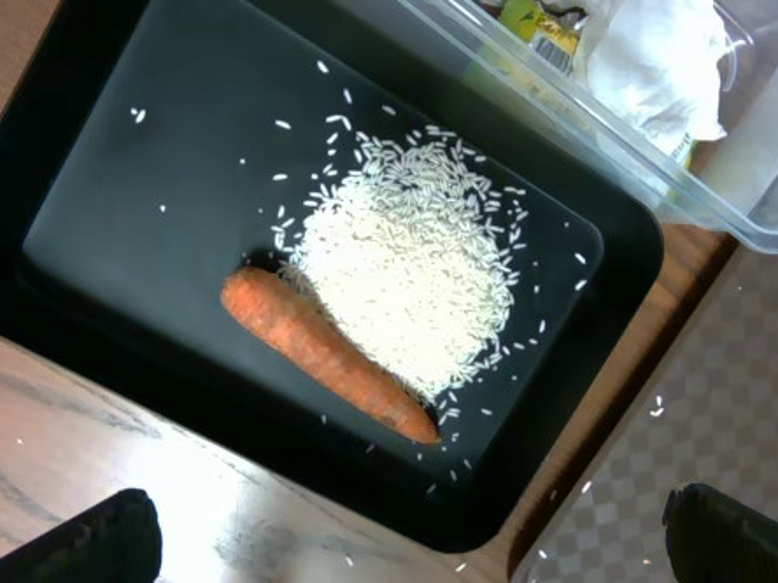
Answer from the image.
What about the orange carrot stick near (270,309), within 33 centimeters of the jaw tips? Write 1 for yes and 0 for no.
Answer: 1
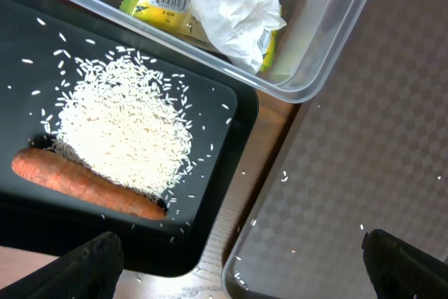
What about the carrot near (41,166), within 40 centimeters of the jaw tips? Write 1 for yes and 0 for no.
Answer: 1
